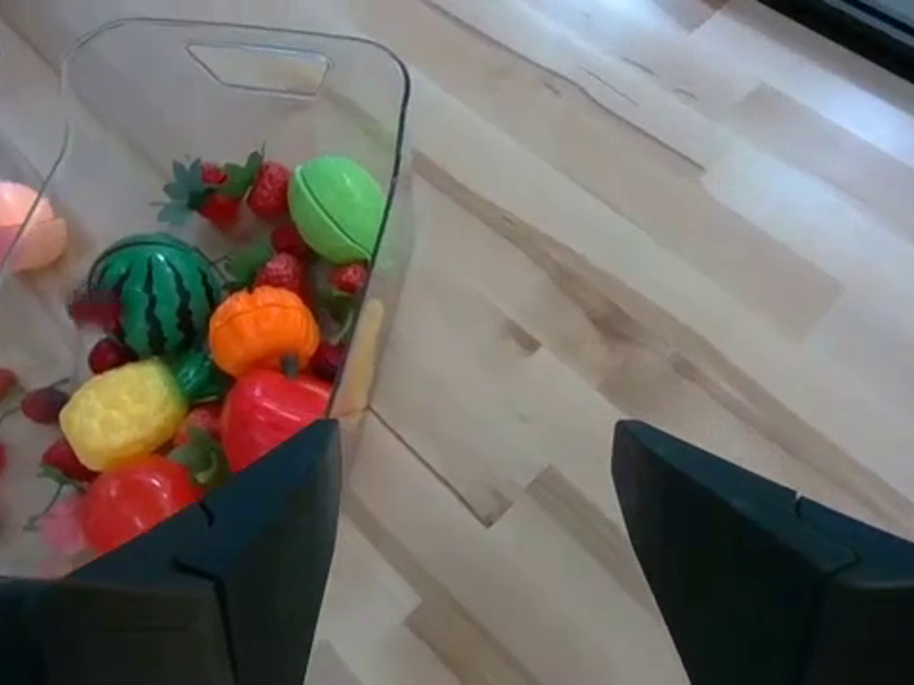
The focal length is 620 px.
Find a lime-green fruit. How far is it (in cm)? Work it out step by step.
Location: (337, 202)
Edges: (325, 257), (345, 158)
Apparent size = sqrt((345 - 325)**2 + (257 - 158)**2) = 101 px
Physical size ~ 5.5 cm
Depth = focal length * physical size / apparent size = 620 * 5.5 / 101 = 33.8 cm
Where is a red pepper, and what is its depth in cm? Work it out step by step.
Location: (275, 402)
Edges: (221, 437), (309, 377)
Apparent size = sqrt((309 - 221)**2 + (437 - 377)**2) = 107 px
Physical size ~ 4.6 cm
Depth = focal length * physical size / apparent size = 620 * 4.6 / 107 = 26.7 cm
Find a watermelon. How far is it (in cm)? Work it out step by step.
Location: (153, 269)
Edges: (129, 239), (188, 348)
Apparent size = sqrt((188 - 129)**2 + (348 - 239)**2) = 124 px
Physical size ~ 5.9 cm
Depth = focal length * physical size / apparent size = 620 * 5.9 / 124 = 29.5 cm
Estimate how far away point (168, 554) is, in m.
0.06
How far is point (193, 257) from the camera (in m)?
0.31
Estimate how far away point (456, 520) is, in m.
0.30
